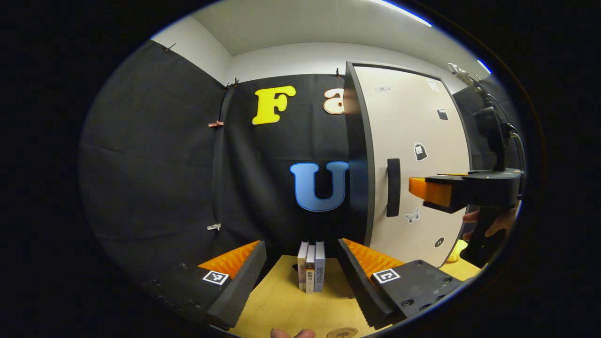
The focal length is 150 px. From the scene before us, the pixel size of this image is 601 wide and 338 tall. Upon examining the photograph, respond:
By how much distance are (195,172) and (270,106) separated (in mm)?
629

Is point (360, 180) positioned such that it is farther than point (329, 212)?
No

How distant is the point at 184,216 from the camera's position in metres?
0.557

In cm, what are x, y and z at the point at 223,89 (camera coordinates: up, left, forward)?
(67.5, 56.2, 85.3)

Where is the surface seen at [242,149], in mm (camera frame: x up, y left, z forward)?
(144, 341, 836)

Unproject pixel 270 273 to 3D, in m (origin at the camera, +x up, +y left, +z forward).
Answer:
(-0.595, 0.146, 0.581)

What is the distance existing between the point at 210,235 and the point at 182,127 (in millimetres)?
705

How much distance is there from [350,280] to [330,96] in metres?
0.999

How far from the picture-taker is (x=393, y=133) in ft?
0.991

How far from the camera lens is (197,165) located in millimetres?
689

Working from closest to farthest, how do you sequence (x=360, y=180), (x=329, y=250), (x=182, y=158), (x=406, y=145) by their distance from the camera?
1. (x=406, y=145)
2. (x=360, y=180)
3. (x=182, y=158)
4. (x=329, y=250)

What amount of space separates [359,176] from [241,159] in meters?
0.668

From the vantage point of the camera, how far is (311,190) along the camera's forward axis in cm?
79.0

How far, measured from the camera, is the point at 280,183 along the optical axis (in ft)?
2.691

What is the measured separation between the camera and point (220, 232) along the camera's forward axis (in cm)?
77.9

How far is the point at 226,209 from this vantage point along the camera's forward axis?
2.693 feet

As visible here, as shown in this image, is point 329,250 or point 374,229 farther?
point 329,250

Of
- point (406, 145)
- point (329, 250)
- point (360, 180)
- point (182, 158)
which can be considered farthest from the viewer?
point (329, 250)

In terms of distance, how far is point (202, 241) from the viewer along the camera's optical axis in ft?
2.046

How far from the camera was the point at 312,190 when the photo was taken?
790 millimetres

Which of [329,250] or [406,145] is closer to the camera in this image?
[406,145]

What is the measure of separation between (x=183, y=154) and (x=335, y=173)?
812 millimetres

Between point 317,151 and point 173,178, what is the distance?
2.521 ft
